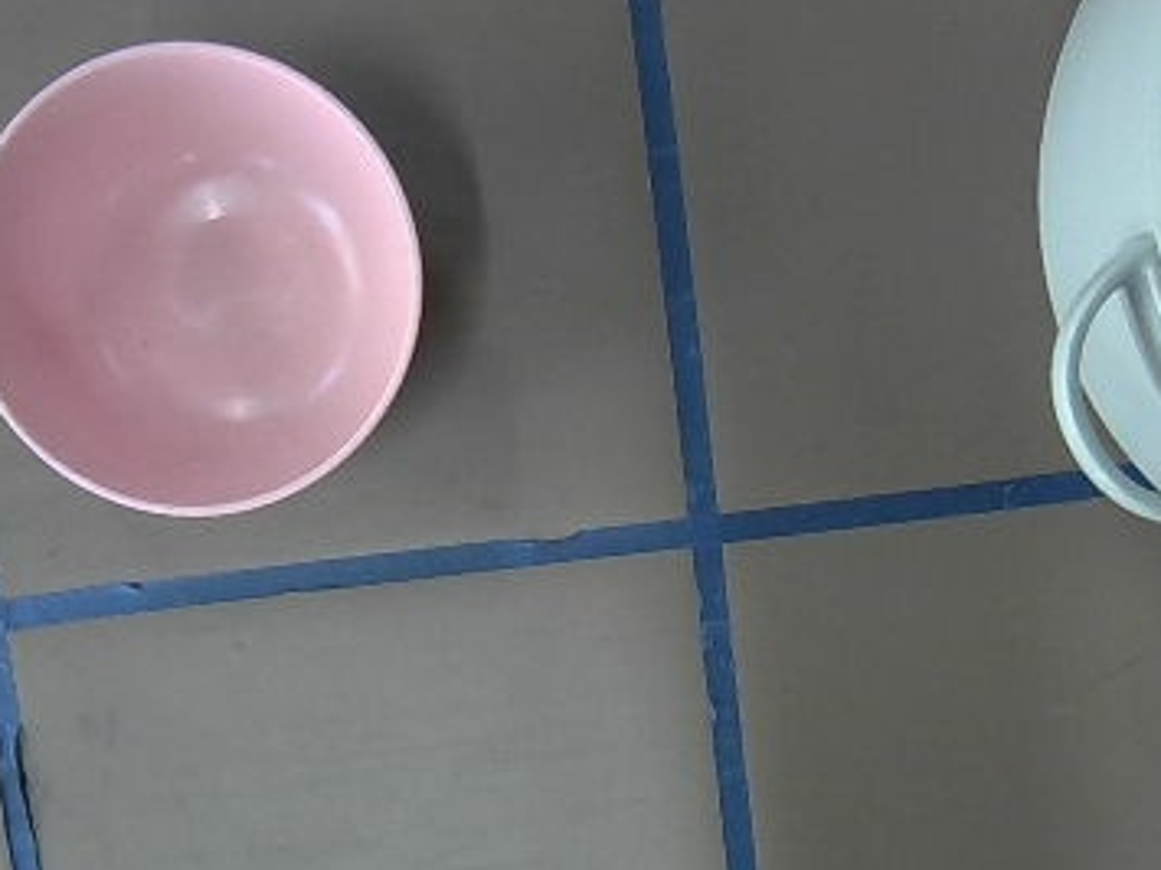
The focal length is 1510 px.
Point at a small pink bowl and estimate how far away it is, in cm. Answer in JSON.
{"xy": [184, 253], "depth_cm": 48.0}
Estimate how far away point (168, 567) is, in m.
0.500
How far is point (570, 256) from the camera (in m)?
0.485
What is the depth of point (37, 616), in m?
0.503
